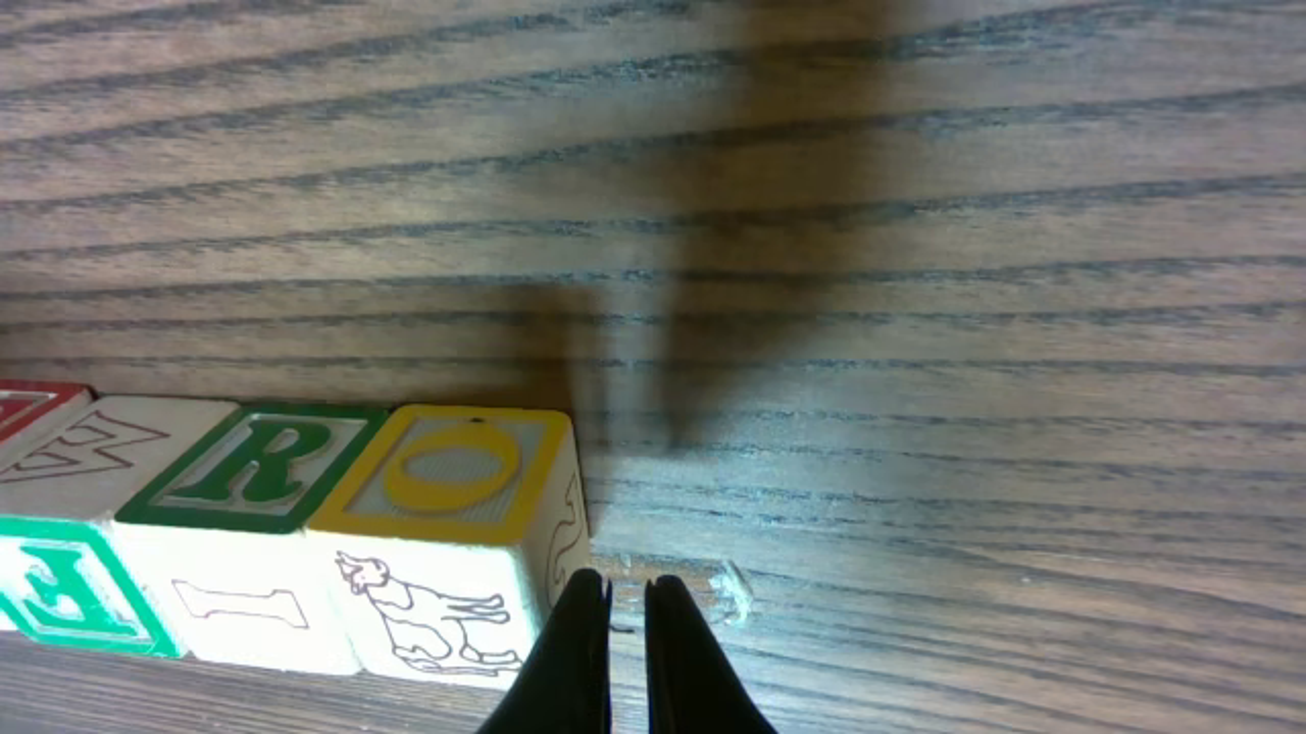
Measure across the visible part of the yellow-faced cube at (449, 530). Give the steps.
Real span ≈ 4.1 cm
Edges: (443, 679), (454, 408)
Apparent span = √((454 - 443)² + (679 - 408)²) = 271 px
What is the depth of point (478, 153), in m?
0.087
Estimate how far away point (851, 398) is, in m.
0.098
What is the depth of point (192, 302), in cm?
10.7
